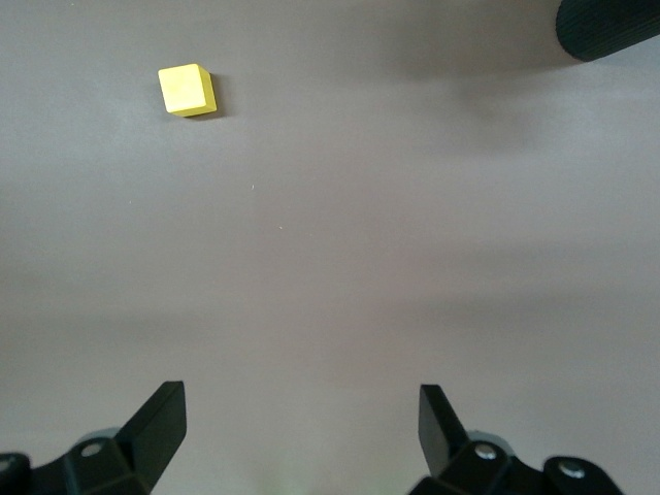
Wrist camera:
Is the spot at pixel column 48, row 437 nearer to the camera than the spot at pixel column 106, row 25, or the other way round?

spot at pixel column 106, row 25

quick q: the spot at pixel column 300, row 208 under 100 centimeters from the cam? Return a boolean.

True

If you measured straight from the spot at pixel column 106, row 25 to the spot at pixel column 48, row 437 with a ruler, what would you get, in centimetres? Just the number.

62.1

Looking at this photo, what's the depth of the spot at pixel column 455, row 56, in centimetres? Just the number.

50.9

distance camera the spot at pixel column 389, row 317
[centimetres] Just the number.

58.4

